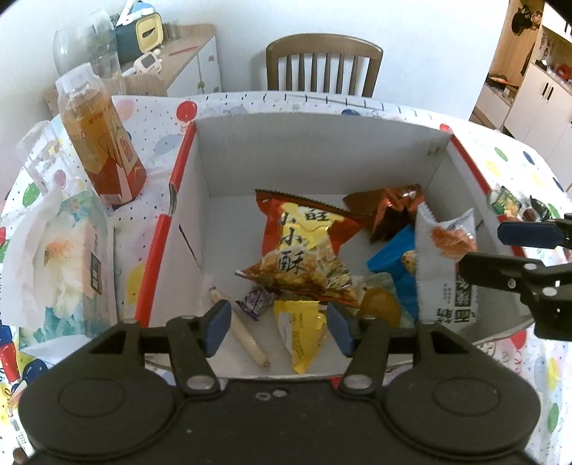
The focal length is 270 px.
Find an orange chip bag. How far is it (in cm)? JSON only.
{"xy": [304, 231], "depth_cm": 20.3}
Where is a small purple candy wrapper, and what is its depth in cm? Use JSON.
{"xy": [259, 299], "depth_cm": 22.6}
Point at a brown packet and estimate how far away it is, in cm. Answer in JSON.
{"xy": [390, 209], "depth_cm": 24.2}
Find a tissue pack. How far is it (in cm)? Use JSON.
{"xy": [72, 264], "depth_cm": 16.9}
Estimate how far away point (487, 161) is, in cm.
38.8
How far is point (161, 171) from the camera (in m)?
0.333
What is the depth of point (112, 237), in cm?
26.1
